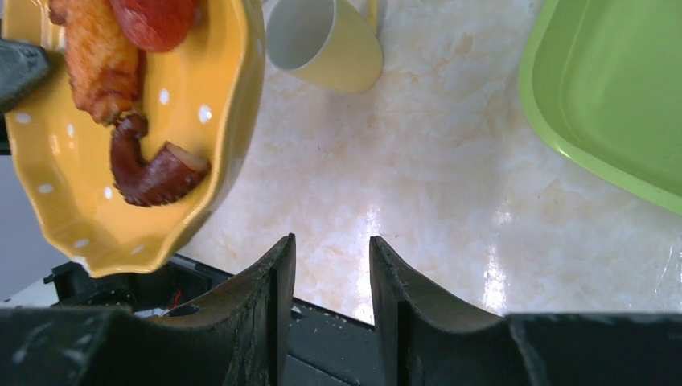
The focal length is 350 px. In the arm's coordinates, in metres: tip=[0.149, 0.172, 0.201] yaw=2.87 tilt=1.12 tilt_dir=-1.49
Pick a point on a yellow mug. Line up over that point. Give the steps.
Yellow mug: at (322, 48)
Going straight down, the gripper lands at: (462, 242)
Error right in the picture ≈ -0.071 m
Error up in the picture ≈ 0.154 m
Picture right, in the arm's axes = (cos(yaw), sin(yaw)) = (cos(2.87), sin(2.87)) = (-0.963, 0.268)
Picture up, in the arm's axes = (-sin(yaw), cos(yaw)) = (-0.268, -0.963)
Move = error right * picture right + error up * picture up = -0.071 * (-0.963, 0.268) + 0.154 * (-0.268, -0.963) = (0.027, -0.167) m
Target = tip + move = (0.149, 0.172) + (0.027, -0.167) = (0.176, 0.005) m
Length of the move = sqrt(0.027^2 + (-0.167)^2) = 0.169 m
Lined up before the move (within 0.02 m)? 0.169 >= 0.02, so no
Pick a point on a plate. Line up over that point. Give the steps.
Plate: at (117, 236)
Going straight down, the gripper lands at: (462, 242)
Error right in the picture ≈ -0.110 m
Error up in the picture ≈ 0.003 m
Picture right, in the arm's axes = (cos(yaw), sin(yaw)) = (cos(2.87), sin(2.87)) = (-0.963, 0.268)
Picture up, in the arm's axes = (-sin(yaw), cos(yaw)) = (-0.268, -0.963)
Move = error right * picture right + error up * picture up = -0.110 * (-0.963, 0.268) + 0.003 * (-0.268, -0.963) = (0.105, -0.032) m
Target = tip + move = (0.149, 0.172) + (0.105, -0.032) = (0.254, 0.140) m
Length of the move = sqrt(0.105^2 + (-0.032)^2) = 0.110 m
Lined up before the move (within 0.02 m)? 0.110 >= 0.02, so no
